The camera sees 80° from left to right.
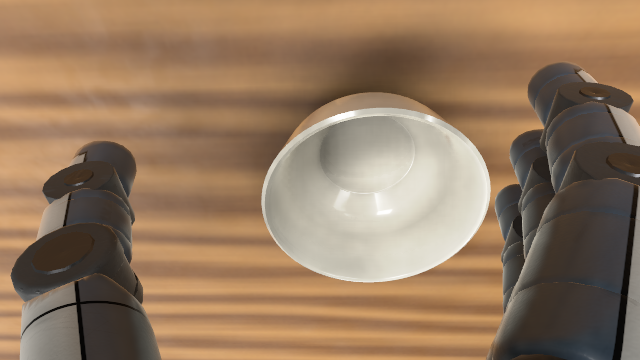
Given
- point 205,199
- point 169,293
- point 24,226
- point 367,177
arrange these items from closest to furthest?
1. point 367,177
2. point 205,199
3. point 24,226
4. point 169,293

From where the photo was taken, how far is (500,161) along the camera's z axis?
10.04 inches

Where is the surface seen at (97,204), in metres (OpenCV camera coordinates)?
(-0.060, 0.007, 0.103)

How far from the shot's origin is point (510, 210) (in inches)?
5.25

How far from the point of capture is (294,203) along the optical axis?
0.786 feet

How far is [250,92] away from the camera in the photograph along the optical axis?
0.230 m

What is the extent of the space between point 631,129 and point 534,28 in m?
0.151

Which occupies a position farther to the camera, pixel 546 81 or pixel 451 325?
pixel 451 325

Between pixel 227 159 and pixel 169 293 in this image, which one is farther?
pixel 169 293

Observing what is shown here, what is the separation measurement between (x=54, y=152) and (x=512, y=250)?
28.1 centimetres

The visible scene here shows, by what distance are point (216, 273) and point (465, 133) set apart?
9.08 inches

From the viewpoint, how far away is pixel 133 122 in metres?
0.244

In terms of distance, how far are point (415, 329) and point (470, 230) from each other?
20.1 cm

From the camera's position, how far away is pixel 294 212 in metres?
0.238

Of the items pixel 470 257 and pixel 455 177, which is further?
pixel 470 257

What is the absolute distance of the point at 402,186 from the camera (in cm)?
25.7

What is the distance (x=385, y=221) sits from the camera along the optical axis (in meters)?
0.260

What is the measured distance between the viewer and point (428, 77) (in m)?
0.222

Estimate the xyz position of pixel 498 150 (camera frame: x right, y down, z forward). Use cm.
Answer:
(11.7, -1.9, 25.0)

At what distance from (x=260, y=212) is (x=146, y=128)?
0.320 ft

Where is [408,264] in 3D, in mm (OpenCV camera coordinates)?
(55, 52, 237)

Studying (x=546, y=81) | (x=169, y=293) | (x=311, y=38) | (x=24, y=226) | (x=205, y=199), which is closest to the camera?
(x=546, y=81)

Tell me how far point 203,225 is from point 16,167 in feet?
0.437
